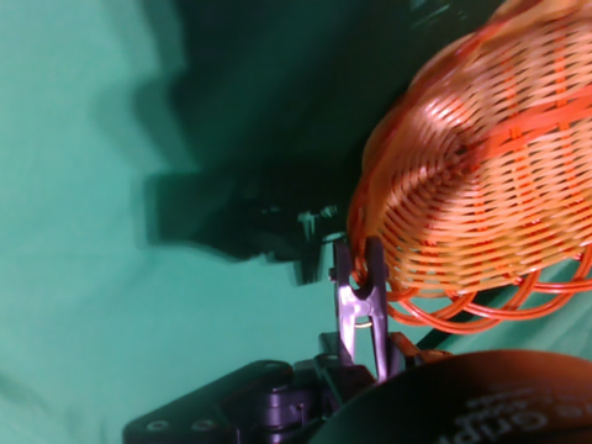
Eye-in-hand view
In terms of distance to the camera, which is greater: the point at (343, 63) or the point at (311, 211)?
Answer: The point at (311, 211)
Q: distance between the point at (104, 63) and the point at (332, 95)? A rough figure will do.
Answer: 8cm
The point at (498, 338) — depth? A rough figure will do.
Answer: 33cm
depth from camera for the point at (104, 63)
A rough figure will do.
Answer: 17cm
